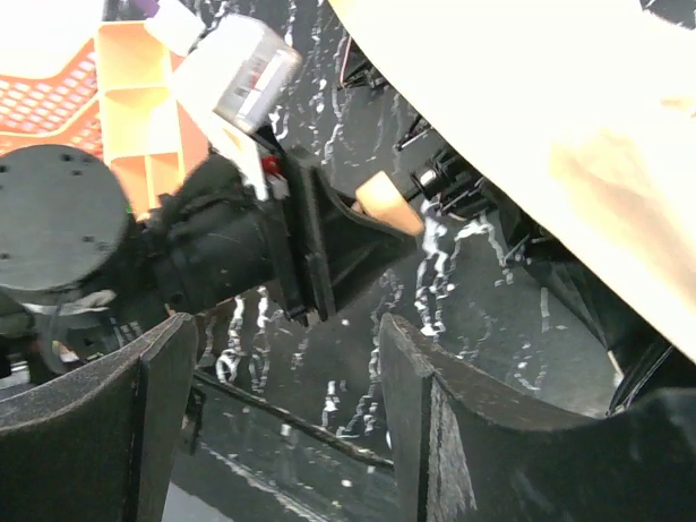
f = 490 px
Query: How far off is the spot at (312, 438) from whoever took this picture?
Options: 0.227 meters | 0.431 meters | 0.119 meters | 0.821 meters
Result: 0.431 meters
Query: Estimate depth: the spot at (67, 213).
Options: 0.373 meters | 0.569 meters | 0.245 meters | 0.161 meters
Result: 0.161 meters
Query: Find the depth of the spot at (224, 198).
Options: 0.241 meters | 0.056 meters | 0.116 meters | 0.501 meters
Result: 0.241 meters
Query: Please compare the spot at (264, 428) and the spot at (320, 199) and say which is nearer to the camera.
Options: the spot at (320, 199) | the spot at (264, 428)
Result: the spot at (320, 199)
